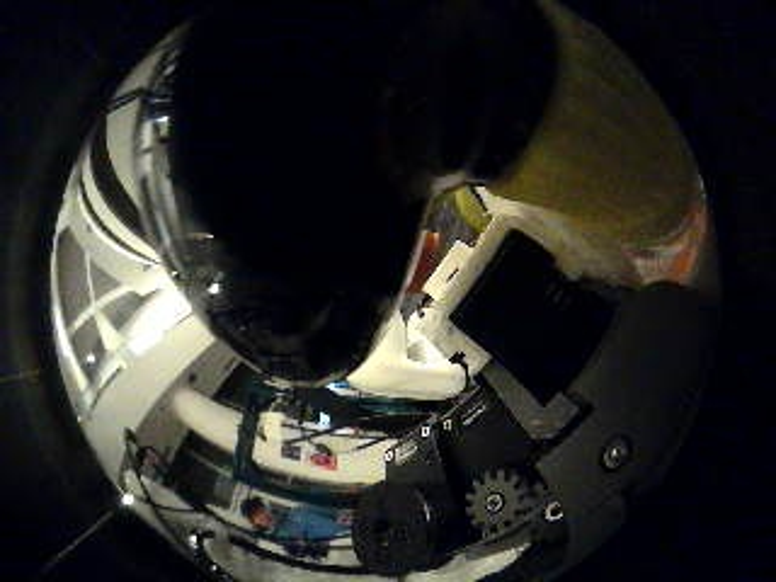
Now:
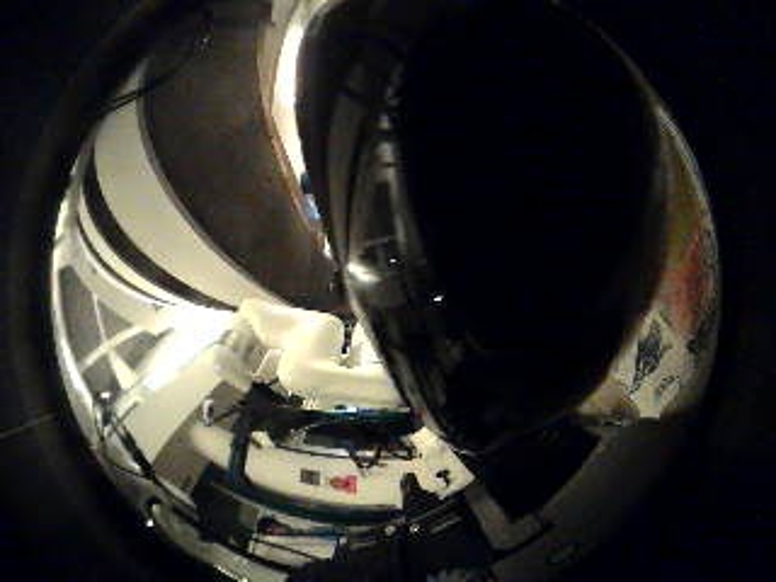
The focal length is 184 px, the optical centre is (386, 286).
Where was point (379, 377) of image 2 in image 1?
[450, 371]
